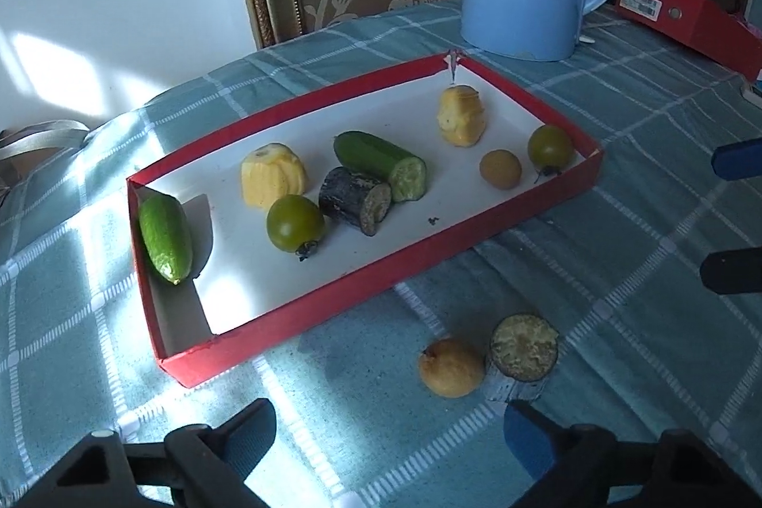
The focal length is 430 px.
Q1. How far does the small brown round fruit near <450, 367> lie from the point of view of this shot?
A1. 19.6 cm

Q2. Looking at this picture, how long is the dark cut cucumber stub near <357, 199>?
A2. 4.4 cm

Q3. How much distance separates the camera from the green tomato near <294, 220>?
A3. 24.3 cm

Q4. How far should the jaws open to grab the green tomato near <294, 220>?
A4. 3.6 cm

